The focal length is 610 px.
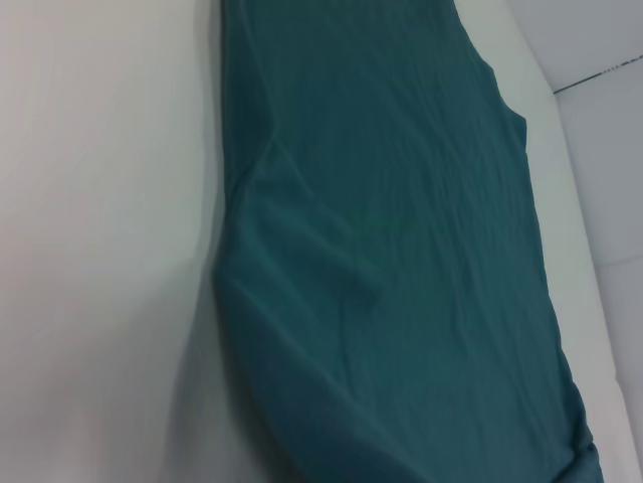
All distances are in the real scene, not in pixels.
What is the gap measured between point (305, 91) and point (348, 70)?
70mm

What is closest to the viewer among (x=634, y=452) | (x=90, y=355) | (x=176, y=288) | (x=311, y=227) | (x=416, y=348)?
(x=90, y=355)

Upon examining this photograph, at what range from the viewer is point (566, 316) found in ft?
2.425

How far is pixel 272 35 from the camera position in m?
0.323

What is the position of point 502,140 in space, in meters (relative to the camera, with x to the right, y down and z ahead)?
(0.214, -0.120, 0.702)

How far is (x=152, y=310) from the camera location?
0.207 metres

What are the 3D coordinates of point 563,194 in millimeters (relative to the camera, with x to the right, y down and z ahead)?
(387, -79, 962)

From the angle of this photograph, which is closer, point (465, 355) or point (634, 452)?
point (465, 355)

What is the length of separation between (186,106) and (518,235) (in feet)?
1.558

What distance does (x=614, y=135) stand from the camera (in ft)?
3.590

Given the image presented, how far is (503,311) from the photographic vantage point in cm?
52.3

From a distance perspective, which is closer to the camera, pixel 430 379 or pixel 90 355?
pixel 90 355

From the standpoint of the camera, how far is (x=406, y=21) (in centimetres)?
52.7

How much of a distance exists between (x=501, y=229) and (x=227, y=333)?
0.425m

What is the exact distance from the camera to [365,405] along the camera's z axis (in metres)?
0.293

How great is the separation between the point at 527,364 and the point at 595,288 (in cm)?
50.4

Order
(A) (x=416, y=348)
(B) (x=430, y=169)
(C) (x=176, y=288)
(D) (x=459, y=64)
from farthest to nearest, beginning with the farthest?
1. (D) (x=459, y=64)
2. (B) (x=430, y=169)
3. (A) (x=416, y=348)
4. (C) (x=176, y=288)

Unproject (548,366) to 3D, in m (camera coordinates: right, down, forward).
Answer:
(0.219, 0.114, 0.581)

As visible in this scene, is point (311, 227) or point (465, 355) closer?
point (311, 227)

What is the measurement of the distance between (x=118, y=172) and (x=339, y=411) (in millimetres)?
129

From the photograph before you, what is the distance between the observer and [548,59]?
1125 mm

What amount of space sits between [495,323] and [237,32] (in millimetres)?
315

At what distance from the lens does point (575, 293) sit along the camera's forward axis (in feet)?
2.698
